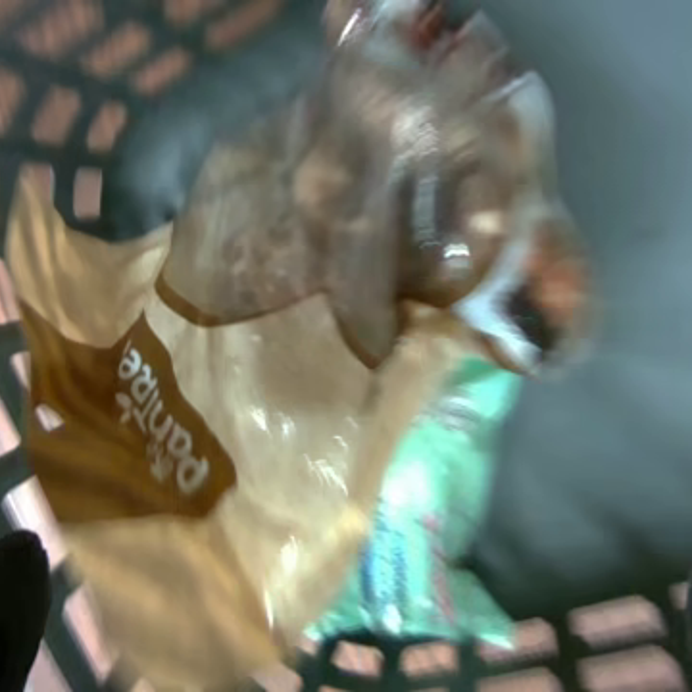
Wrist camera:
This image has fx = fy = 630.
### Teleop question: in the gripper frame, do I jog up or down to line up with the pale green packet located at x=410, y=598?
down

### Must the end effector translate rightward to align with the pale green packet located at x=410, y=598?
Yes

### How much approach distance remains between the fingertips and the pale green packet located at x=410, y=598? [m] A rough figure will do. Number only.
0.09

